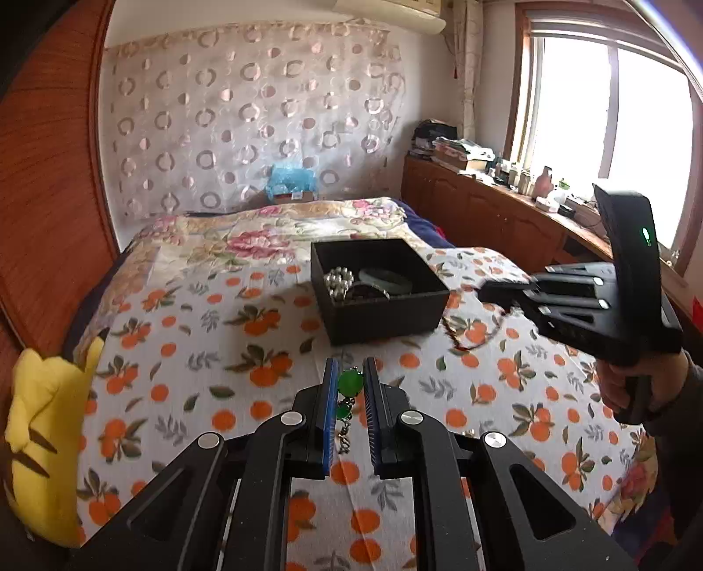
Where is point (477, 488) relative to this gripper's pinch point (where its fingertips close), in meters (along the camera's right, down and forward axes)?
(0.035, 0.018, -0.075)

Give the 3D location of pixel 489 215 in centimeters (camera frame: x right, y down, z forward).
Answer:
(84.3, -51.1, 144.7)

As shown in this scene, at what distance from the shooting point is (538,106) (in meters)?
1.233

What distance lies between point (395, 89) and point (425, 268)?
83.88 inches

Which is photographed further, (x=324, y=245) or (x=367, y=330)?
(x=324, y=245)

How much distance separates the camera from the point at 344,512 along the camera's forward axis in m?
0.146

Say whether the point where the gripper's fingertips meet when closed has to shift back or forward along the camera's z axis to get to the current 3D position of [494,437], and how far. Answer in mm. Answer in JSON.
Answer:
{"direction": "back", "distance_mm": 69}

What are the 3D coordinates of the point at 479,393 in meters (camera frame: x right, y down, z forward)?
(0.128, 0.094, 0.236)

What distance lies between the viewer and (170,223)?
1.065m

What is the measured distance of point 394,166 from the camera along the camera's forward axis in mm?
2083

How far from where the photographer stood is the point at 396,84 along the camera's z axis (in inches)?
64.32

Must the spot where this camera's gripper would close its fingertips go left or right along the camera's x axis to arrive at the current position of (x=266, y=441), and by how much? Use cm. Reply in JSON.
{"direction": "left", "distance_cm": 2.4}

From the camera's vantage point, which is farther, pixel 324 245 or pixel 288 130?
pixel 288 130

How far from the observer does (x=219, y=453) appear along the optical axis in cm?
6.1

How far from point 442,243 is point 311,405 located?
1.220m

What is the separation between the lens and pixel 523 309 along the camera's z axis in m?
0.174

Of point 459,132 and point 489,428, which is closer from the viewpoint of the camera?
point 489,428

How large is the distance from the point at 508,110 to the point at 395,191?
1.235 meters

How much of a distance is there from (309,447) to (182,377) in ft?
0.704

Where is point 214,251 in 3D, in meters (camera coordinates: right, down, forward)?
(-0.555, -0.195, 0.986)

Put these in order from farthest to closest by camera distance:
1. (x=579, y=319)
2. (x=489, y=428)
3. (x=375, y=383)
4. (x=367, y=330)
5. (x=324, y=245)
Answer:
(x=324, y=245) > (x=367, y=330) > (x=489, y=428) > (x=579, y=319) > (x=375, y=383)

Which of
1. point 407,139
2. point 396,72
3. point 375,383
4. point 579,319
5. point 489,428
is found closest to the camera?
point 375,383

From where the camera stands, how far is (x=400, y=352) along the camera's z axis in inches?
10.83

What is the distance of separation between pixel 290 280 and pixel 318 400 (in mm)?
283

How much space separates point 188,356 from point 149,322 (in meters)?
0.092

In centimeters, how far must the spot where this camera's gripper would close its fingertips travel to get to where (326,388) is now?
3.6

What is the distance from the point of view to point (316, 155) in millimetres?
1857
